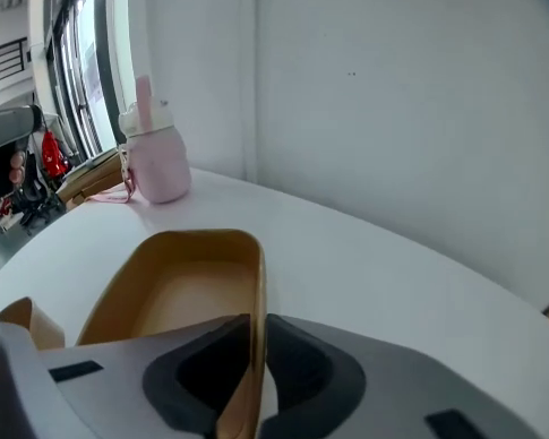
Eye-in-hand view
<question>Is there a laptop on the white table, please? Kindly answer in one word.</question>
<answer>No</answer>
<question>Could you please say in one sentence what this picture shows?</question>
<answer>A gripper is holding the edge of a tan open container above a white table, with a pink bottle standing farther back.</answer>
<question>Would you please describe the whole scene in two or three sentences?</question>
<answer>A white table with a curved edge stands against a plain pale wall, and a pink bottle with a white top and a strap rests on it. In the foreground, a grey gripper with black fingers is at the rim of a tan open container, and part of another tan object shows at the left. Behind the table on the left are a bright window, something red and other items in the background.</answer>
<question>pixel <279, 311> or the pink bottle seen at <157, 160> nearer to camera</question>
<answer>pixel <279, 311></answer>
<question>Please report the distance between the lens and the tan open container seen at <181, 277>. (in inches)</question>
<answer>5.8 inches</answer>
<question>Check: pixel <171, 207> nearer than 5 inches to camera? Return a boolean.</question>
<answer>false</answer>
